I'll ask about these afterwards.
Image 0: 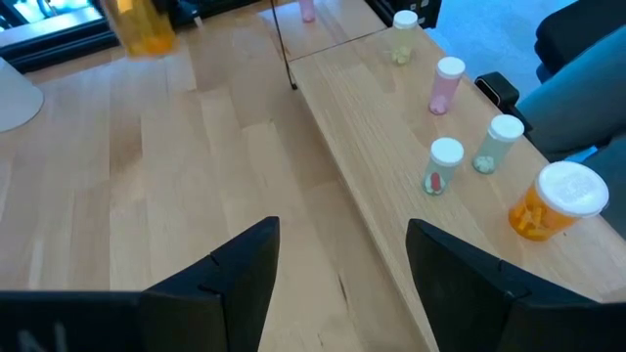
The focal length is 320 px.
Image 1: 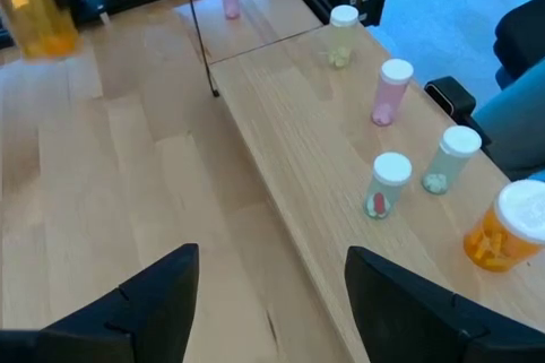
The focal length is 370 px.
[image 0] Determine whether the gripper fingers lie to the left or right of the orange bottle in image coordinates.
Left.
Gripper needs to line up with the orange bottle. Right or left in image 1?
Right.
